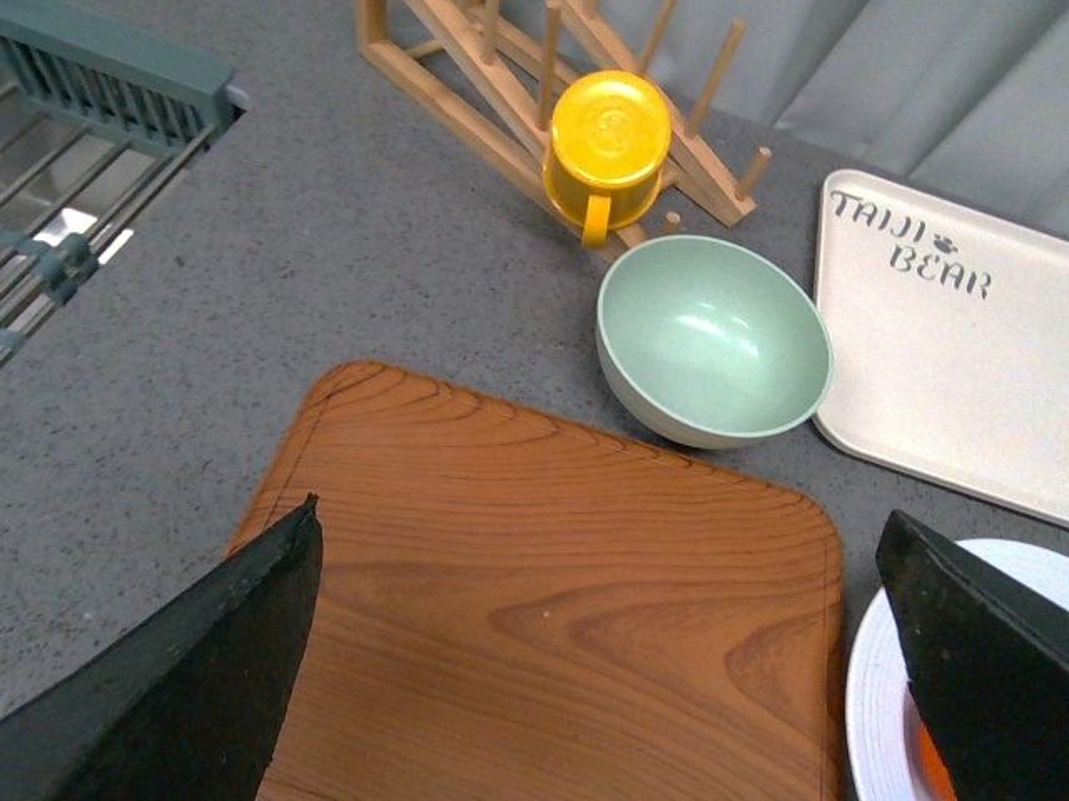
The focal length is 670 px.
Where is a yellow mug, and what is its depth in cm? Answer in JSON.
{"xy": [608, 147], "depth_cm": 36.3}
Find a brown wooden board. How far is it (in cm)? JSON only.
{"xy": [552, 668], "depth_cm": 30.7}
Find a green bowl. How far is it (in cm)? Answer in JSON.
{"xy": [715, 339], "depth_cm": 42.2}
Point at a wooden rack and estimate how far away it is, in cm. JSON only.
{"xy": [486, 75], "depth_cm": 43.6}
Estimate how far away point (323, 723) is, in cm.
28.0
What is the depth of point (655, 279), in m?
0.41
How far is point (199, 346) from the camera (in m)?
0.37
